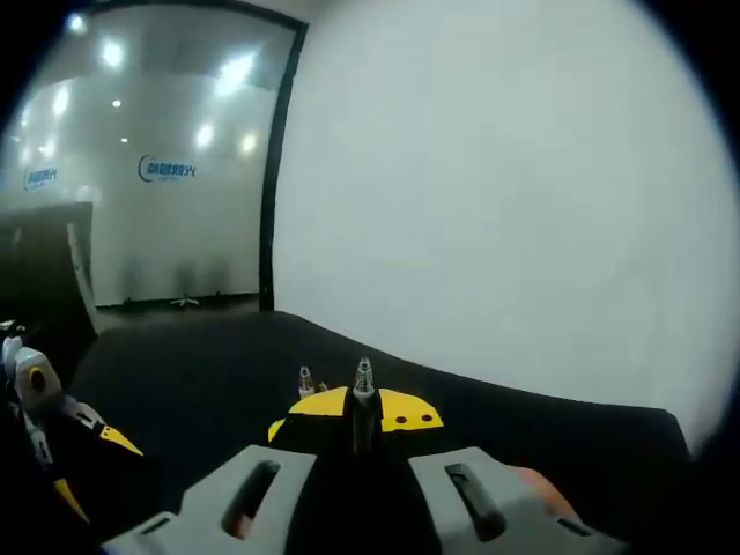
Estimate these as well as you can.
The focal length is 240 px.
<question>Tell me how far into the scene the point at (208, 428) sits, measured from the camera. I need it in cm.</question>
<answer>Approximately 22.2 centimetres</answer>
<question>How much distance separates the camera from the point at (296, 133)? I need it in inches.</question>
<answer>Approximately 31.4 inches</answer>
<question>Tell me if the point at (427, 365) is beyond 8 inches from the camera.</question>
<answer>Yes</answer>
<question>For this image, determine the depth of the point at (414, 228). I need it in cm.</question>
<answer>Approximately 48.8 centimetres</answer>
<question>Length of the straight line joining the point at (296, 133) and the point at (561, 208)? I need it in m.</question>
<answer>Approximately 0.888 metres</answer>
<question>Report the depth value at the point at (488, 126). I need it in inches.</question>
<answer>Approximately 13.9 inches</answer>
